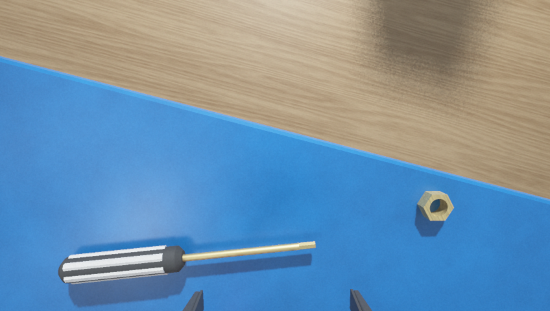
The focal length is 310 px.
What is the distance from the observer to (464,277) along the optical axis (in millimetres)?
204

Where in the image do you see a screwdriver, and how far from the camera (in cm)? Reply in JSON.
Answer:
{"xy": [149, 261], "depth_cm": 18.1}

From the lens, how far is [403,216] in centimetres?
19.7

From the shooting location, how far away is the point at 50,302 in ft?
0.656

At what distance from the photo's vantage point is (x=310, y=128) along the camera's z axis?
0.982 metres

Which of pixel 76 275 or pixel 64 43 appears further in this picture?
pixel 64 43

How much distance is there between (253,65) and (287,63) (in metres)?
0.104

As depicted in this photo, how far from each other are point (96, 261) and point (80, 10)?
998 millimetres

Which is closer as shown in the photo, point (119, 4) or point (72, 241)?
point (72, 241)

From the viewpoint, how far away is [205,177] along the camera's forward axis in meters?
0.191

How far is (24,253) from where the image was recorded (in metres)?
0.195

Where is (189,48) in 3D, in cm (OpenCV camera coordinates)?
(-25.5, -32.1, 94.1)

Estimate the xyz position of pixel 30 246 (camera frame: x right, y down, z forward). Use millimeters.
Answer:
(-151, 56, 195)

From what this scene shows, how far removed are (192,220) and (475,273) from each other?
18.5 centimetres

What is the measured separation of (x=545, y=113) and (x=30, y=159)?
4.237ft

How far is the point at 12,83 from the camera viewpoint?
0.181 metres

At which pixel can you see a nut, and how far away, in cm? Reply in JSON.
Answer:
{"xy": [442, 208], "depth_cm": 19.4}

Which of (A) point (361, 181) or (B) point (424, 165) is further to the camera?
(B) point (424, 165)

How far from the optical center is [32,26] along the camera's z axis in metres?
0.922
